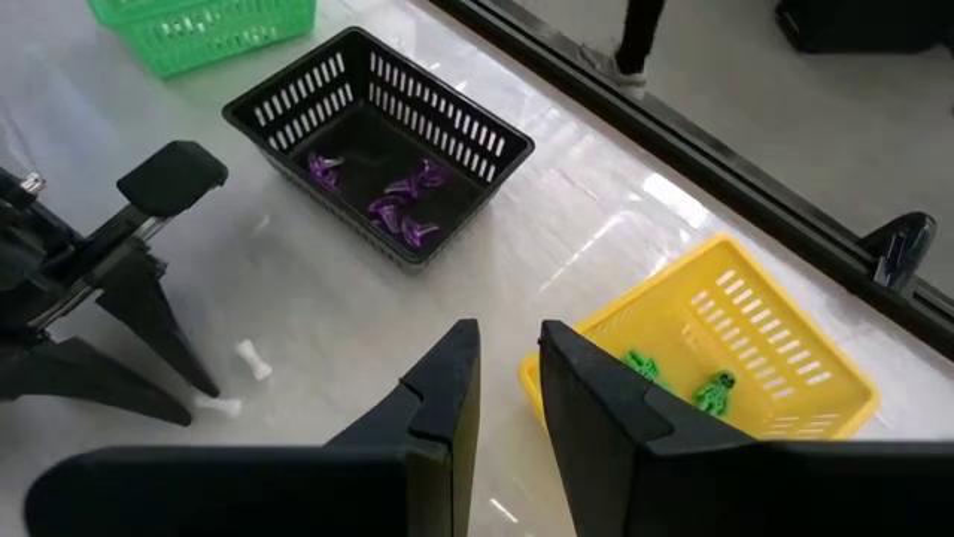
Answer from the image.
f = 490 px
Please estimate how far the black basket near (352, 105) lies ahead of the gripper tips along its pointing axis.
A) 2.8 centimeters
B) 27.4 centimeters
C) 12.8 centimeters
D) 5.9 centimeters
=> B
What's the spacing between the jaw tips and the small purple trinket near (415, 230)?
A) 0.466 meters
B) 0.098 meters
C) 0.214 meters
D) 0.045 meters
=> C
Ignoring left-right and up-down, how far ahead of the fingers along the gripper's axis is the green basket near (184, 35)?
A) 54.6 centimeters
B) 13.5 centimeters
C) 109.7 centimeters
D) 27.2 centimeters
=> D
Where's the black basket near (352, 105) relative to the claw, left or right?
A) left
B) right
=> A
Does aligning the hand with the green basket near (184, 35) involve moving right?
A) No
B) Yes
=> A
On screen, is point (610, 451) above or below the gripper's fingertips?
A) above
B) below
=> B
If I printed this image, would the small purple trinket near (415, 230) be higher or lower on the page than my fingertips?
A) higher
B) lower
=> A
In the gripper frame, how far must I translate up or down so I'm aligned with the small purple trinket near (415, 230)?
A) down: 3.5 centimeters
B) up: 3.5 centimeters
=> A
